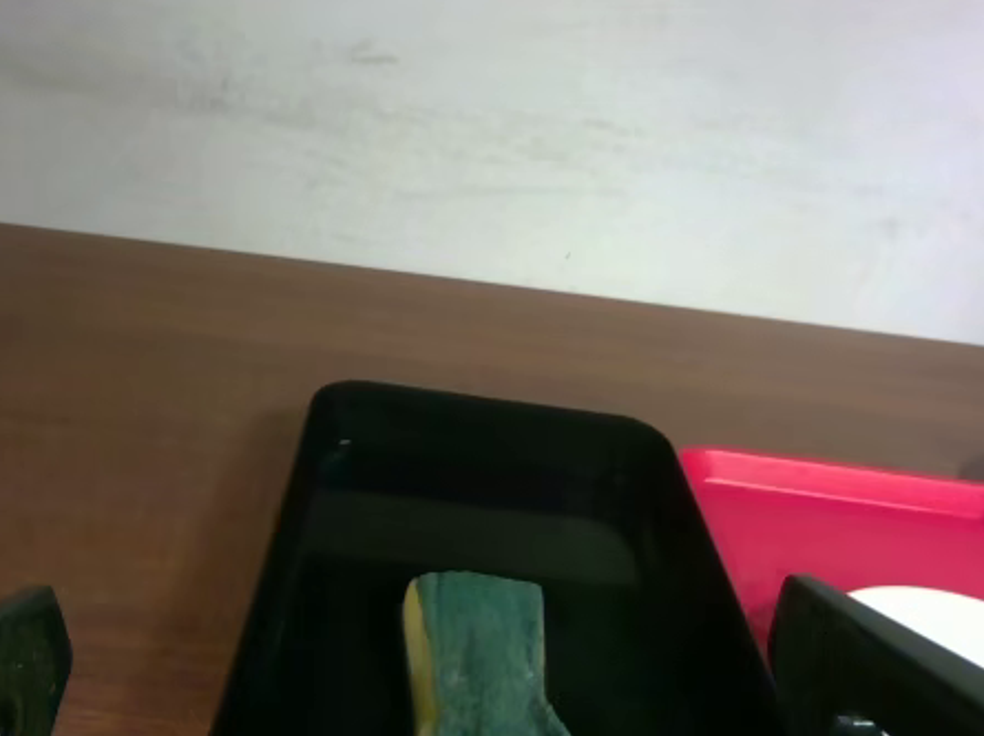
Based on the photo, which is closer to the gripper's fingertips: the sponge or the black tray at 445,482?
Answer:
sponge
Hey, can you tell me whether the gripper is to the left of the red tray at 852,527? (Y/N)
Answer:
Y
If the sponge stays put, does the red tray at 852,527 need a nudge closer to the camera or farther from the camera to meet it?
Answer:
closer
